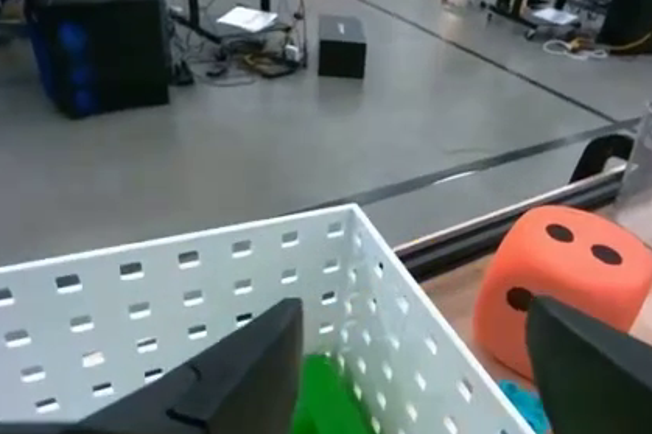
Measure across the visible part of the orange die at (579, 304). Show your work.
Actual span ≈ 7.9 cm
Edges: (492, 261), (629, 329)
Span in the image = √((629 − 492)² + (329 − 261)²) = 153 px
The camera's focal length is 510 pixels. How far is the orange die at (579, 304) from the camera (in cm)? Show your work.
Depth = focal length × actual span ÷ span in the image = 510 × 7.9 ÷ 153 = 26.3 cm
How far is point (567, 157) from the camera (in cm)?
240.8
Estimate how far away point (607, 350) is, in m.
0.08
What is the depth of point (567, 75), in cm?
337.7
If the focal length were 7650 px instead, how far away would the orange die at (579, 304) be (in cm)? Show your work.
Depth = focal length × actual span ÷ span in the image = 7650 × 7.9 ÷ 153 = 395.0 cm
